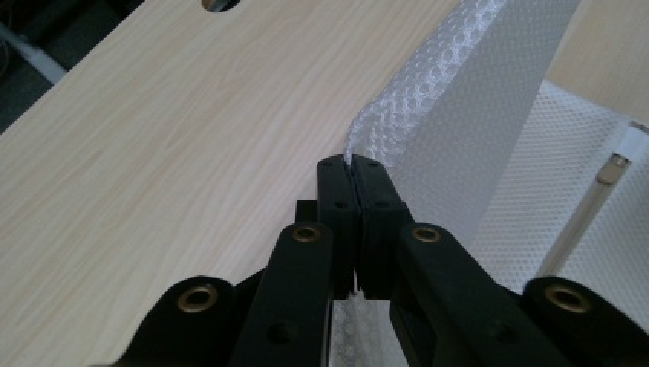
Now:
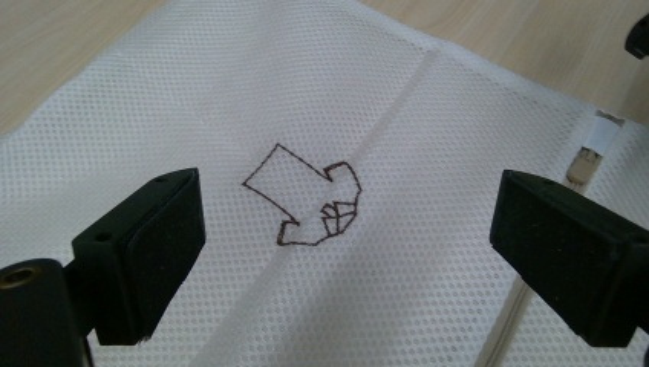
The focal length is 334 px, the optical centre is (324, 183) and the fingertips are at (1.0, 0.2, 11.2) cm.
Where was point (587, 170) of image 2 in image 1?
[616, 173]
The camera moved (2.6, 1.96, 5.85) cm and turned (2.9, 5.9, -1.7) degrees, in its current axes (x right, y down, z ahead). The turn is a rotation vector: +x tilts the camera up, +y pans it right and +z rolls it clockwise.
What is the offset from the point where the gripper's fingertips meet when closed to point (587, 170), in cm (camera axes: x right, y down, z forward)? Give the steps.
Same point in image 1: (616, 173)
Lens distortion: small
Without the rotation = (616, 173) rotated by (-2.9, -5.9, 1.7) degrees = (560, 198)
Parallax in y = 198 - 170 = 28 px
Pixels from centre = 198 - 183 = 15 px
Depth = (focal length * move down - pixels from centre * move ahead) / parallax = (334 * 1.96 - 15 * 5.85) / 28 = (654.64 - 87.75) / 28 = 566.89 / 28 = 20.2 cm
Right of the camera ~ 16.1 cm
Down from the camera ~ -0.8 cm
From the fingertips = (right, down, depth) - fingertips = (16.1, -0.8, 20.2) - (1.0, 0.2, 11.2) = (15.1, -1.0, 9.0) cm
Would the fingertips close on that exact spot? no
